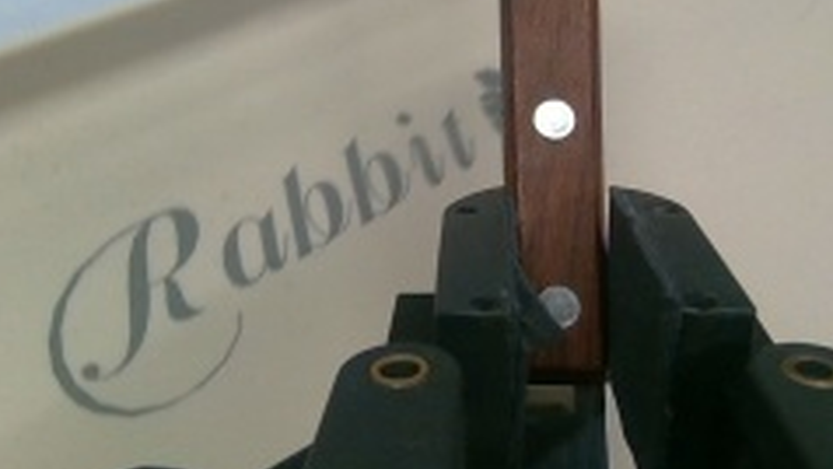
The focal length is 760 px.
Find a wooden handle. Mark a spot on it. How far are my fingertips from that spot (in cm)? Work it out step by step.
Where the fingertips would meet: pixel (551, 259), depth ≈ 11.2 cm
Wooden handle: pixel (561, 36), depth ≈ 10.4 cm
Ahead = object depth − fingertip depth = 10.4 − 11.2 = -0.8 cm
Right of the fingertips ≈ 0.1 cm
Down from the fingertips ≈ -3.1 cm
Distance = √(ahead² + right² + down²) = √((-0.8)² + 0.1² + (-3.1)²) = 3.2 cm
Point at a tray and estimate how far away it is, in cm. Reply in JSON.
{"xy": [89, 246], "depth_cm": 12.7}
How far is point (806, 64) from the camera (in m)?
0.189
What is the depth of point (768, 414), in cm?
6.8
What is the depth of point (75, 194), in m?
0.131
